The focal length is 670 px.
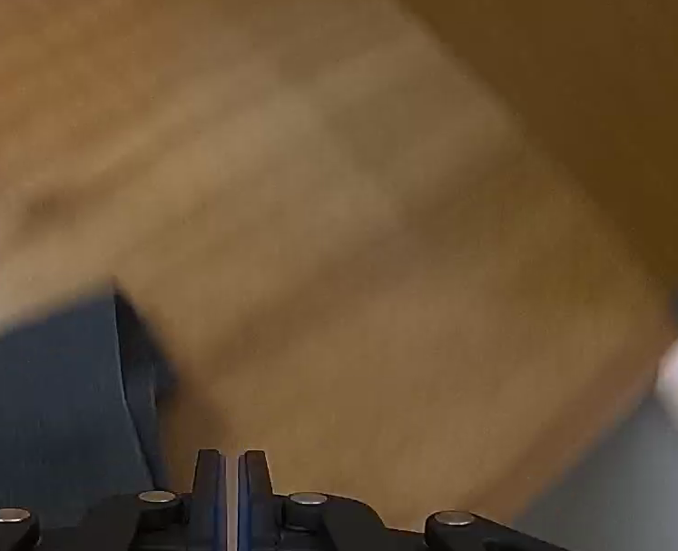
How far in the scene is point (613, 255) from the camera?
29.1cm

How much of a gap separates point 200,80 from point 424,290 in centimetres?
13.3

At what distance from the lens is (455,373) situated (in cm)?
25.6

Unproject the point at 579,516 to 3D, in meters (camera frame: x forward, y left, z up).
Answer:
(0.442, -0.177, -0.167)

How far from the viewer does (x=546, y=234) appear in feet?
0.946

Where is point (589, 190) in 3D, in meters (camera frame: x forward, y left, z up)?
(0.291, -0.115, 0.039)

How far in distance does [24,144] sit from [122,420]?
0.127 m

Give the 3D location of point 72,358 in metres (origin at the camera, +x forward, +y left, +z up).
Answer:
(0.227, 0.095, -0.029)

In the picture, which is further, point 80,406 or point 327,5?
point 327,5

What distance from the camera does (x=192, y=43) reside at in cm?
29.4

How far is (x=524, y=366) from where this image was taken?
0.263 m

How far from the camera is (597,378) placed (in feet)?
0.878

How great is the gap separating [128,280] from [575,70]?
0.200m

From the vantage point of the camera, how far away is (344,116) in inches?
11.49

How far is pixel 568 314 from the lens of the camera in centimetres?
27.5

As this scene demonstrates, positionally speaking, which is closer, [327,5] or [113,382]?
[113,382]

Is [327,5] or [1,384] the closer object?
[1,384]

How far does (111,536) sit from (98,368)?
0.523 ft

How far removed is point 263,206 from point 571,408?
5.87 inches

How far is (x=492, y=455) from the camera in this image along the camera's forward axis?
0.247 meters

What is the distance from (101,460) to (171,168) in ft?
0.395
